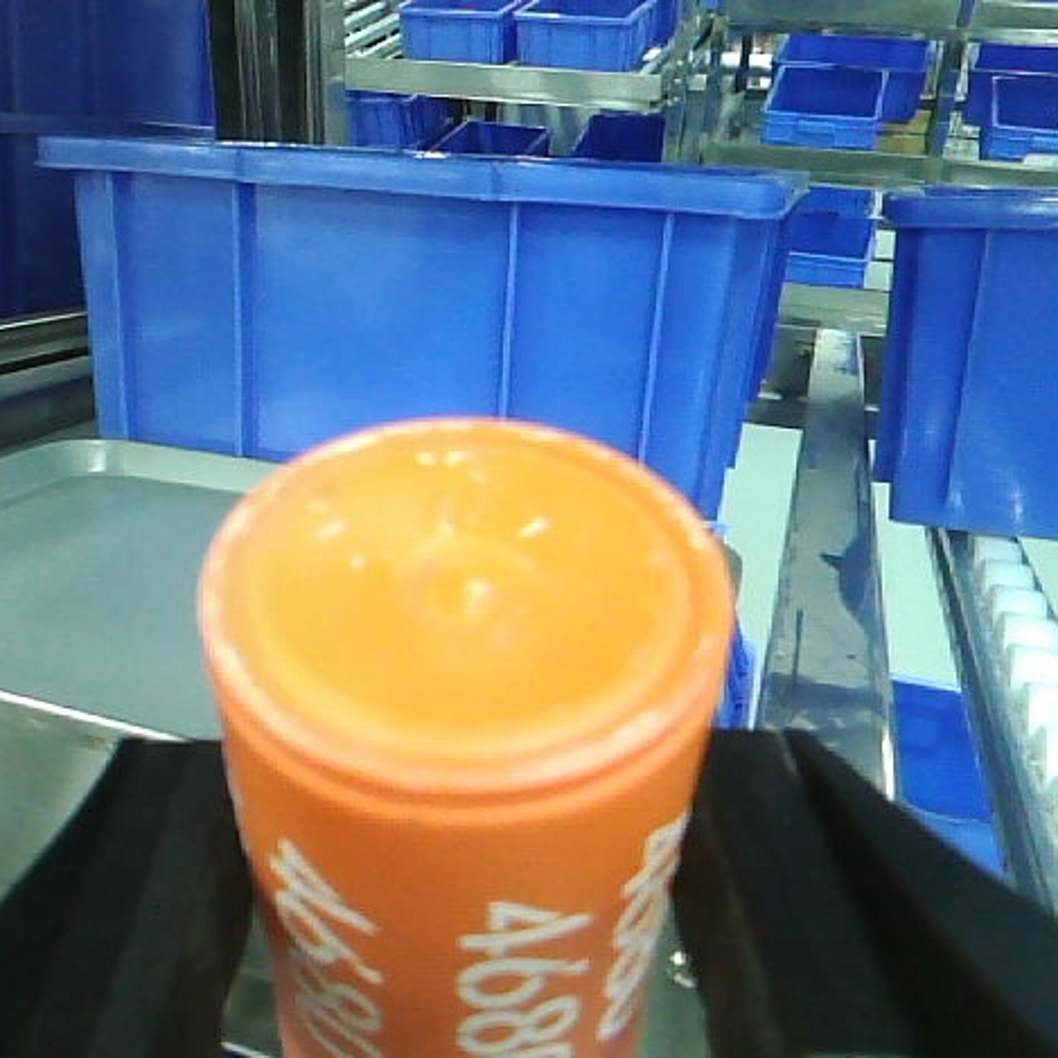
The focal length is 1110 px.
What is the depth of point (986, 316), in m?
0.564
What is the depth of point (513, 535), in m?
0.095
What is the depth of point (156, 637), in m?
0.400
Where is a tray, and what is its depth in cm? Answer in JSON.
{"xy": [1, 567], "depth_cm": 44.9}
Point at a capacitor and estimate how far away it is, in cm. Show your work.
Location: (470, 680)
Edges: (224, 751), (704, 751)
Apparent size = 704 − 224 = 480 px
Actual size ≈ 3.8 cm
Distance = focal length × actual size ÷ apparent size = 1110 × 3.8 ÷ 480 = 8.8 cm
